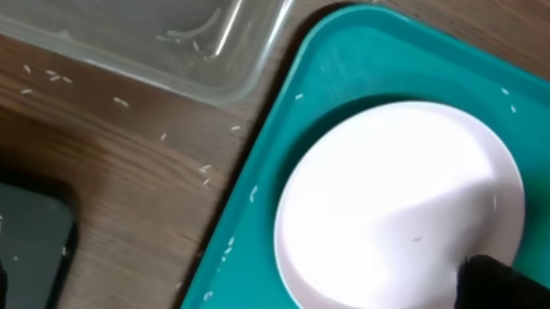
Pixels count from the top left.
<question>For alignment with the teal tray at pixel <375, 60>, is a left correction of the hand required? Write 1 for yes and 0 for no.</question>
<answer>0</answer>
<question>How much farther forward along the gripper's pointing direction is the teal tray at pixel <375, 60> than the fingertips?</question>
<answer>About 9.5 in.</answer>
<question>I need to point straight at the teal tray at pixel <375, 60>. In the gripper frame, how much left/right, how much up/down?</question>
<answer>Right: 3.9 in, down: 1.8 in.</answer>
